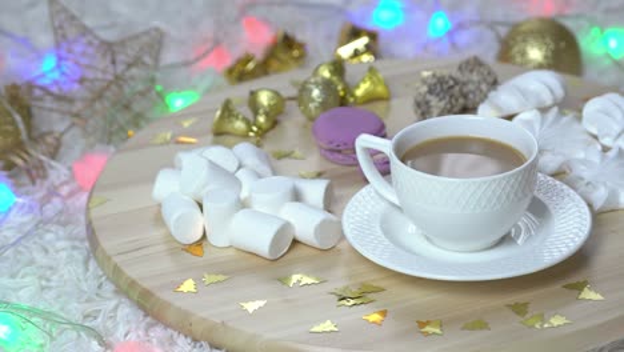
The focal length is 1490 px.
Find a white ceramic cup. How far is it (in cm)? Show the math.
Position in the image: (455, 196)
Opposite edges: (358, 159), (531, 198)
Size in pixels = √((531 − 358)² + (198 − 159)²) = 177 px
True size ≈ 10.3 cm
Depth = focal length × true size ÷ size in pixels = 1490 × 10.3 ÷ 177 = 86.7 cm
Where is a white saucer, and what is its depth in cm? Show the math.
Position in the image: (500, 260)
Opposite edges: (351, 242), (588, 234)
Size in pixels = √((588 − 351)² + (242 − 234)²) = 237 px
True size ≈ 14.1 cm
Depth = focal length × true size ÷ size in pixels = 1490 × 14.1 ÷ 237 = 88.6 cm
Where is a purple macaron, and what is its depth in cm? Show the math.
Position in the image: (346, 135)
Opposite edges: (312, 126), (387, 158)
Size in pixels = √((387 − 312)² + (158 − 126)²) = 82 px
True size ≈ 5.5 cm
Depth = focal length × true size ÷ size in pixels = 1490 × 5.5 ÷ 82 = 99.9 cm
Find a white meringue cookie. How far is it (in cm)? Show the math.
Position in the image: (524, 94)
Opposite edges: (478, 110), (563, 82)
Size in pixels = √((563 − 478)² + (110 − 82)²) = 89 px
True size ≈ 6.3 cm
Depth = focal length × true size ÷ size in pixels = 1490 × 6.3 ÷ 89 = 105.5 cm
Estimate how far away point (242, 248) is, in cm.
90.8
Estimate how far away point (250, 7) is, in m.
1.414
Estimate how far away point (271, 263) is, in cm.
90.1
